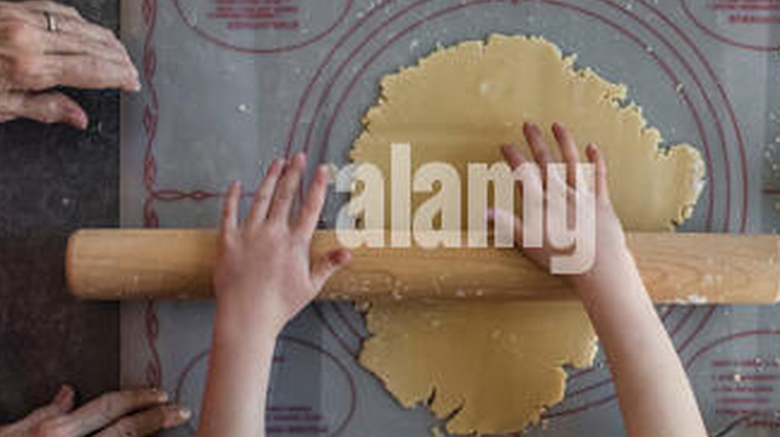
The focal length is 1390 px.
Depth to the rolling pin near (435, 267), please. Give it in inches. Estimated at 33.4 in.
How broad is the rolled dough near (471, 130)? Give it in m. Somewhere near 0.213 m.
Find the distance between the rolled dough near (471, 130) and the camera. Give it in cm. 89.9 cm.
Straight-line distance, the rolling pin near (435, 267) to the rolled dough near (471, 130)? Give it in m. Straight line: 0.103 m.
